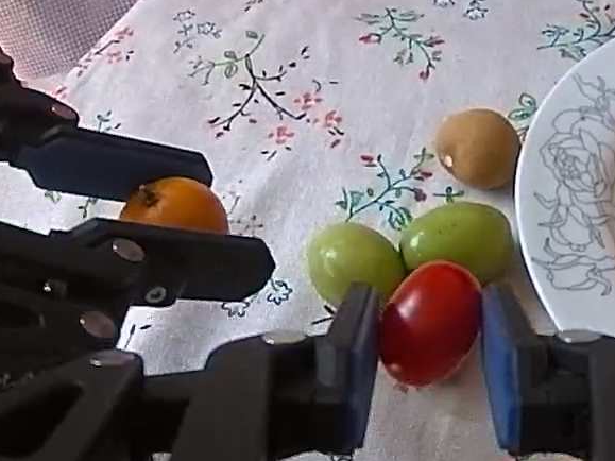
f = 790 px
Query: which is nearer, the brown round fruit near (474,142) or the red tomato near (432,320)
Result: the red tomato
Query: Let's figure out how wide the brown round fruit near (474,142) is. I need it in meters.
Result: 0.029 meters
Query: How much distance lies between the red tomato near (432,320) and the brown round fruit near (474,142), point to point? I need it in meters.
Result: 0.137 meters
